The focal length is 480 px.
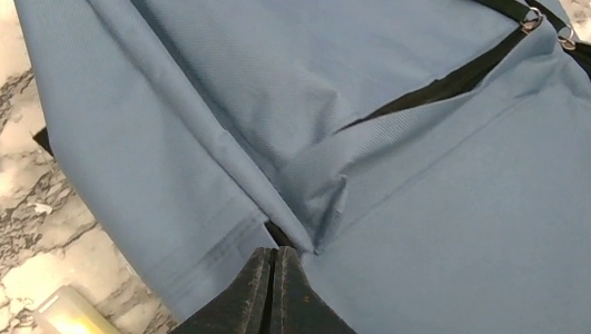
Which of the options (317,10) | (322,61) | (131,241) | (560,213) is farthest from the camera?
(560,213)

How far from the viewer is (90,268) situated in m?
0.261

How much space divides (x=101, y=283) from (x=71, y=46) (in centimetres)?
12.5

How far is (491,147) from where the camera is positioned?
297 mm

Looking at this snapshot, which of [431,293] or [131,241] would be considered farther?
[431,293]

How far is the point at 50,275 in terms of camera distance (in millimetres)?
255

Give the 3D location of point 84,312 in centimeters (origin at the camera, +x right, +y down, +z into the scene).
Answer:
(-11.0, 7.5, 24.5)

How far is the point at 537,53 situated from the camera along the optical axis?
0.316 metres

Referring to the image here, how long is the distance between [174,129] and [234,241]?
0.060 meters

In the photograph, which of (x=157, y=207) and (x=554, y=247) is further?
(x=554, y=247)

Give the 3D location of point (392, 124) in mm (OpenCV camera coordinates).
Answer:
(48, -21, 241)

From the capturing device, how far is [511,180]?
29.4cm

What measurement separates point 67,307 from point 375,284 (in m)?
0.160

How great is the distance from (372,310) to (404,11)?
0.171 metres

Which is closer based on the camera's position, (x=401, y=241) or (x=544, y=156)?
(x=401, y=241)

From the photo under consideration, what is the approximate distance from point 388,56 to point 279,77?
68 millimetres

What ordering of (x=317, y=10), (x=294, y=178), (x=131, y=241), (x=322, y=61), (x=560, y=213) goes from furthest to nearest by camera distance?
1. (x=560, y=213)
2. (x=317, y=10)
3. (x=322, y=61)
4. (x=294, y=178)
5. (x=131, y=241)

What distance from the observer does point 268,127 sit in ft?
0.736

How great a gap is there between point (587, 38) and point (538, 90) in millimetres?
156

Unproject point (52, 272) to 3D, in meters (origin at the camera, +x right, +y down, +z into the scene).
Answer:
(-0.131, 0.057, 0.256)

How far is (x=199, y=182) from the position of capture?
200 mm

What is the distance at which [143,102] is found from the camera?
219 millimetres

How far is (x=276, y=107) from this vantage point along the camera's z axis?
0.228 m
